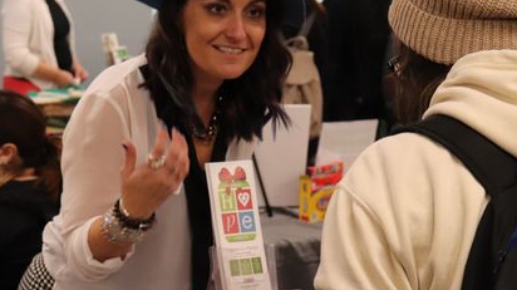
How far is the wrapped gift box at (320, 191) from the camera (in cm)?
390.0
